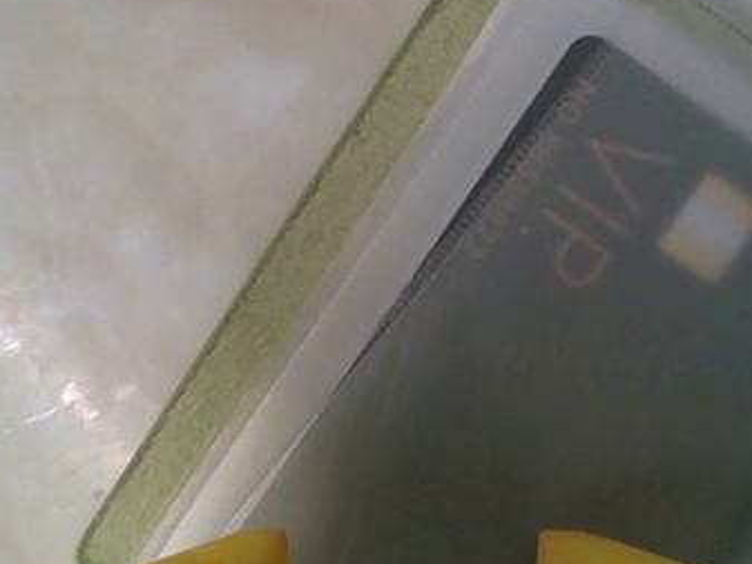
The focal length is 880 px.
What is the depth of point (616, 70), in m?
0.105
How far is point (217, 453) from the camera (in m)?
0.115
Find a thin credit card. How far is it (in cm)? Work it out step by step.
Pixel: (646, 317)
Opposite edges: (389, 315), (737, 556)
Apparent size = √((737 − 389)² + (556 − 315)²) = 423 px
Real size ≈ 5.3 cm
Depth = focal length × real size ÷ apparent size = 880 × 5.3 ÷ 423 = 11.0 cm
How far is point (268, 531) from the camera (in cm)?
8.8
